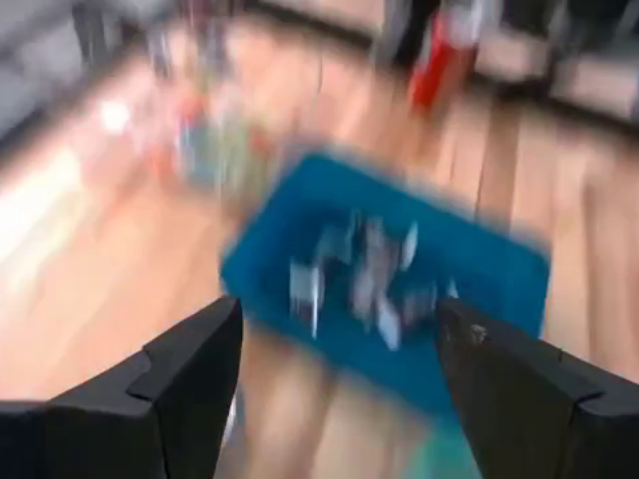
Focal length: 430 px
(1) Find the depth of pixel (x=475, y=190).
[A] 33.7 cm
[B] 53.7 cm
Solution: B
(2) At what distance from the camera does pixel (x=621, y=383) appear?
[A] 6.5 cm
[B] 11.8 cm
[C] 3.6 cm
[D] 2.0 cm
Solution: A
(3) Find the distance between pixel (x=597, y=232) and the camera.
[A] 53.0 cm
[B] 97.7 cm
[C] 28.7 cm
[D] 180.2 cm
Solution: A
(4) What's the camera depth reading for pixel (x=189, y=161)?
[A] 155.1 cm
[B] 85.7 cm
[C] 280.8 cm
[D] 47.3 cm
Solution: D
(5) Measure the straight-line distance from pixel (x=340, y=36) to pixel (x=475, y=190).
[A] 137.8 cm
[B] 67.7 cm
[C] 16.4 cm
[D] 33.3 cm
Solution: D
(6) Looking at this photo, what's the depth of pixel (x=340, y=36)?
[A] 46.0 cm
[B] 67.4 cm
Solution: B
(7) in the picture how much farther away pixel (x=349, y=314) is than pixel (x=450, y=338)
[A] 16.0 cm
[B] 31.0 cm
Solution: B
